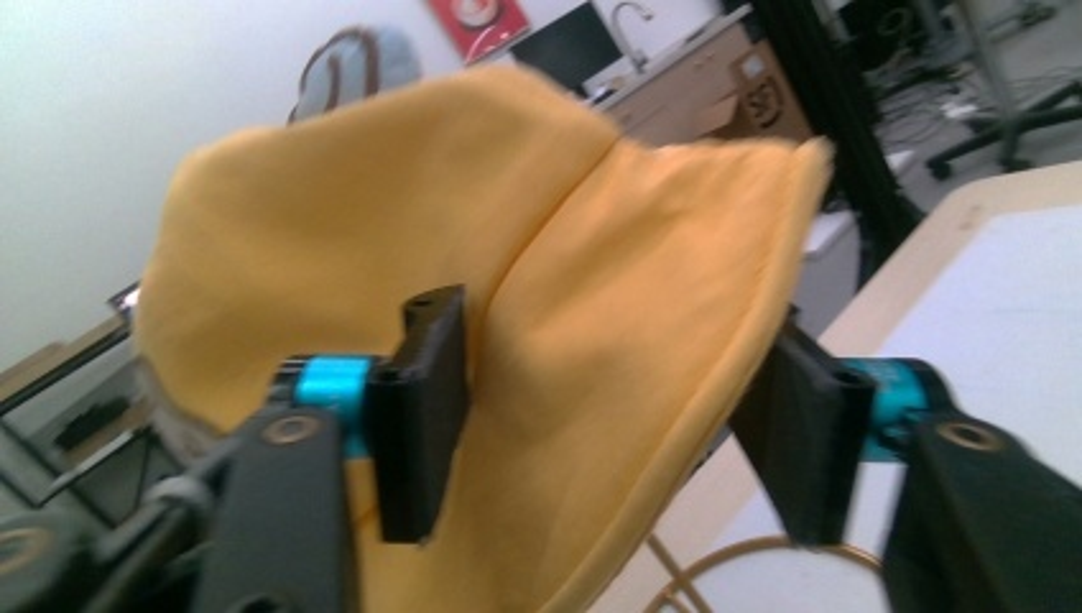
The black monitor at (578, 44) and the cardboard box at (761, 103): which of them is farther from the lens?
The black monitor sits farther back.
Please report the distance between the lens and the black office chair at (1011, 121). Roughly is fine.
It's about 1.83 m away.
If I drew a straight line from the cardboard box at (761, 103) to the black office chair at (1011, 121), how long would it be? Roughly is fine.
My estimate is 1.02 m.
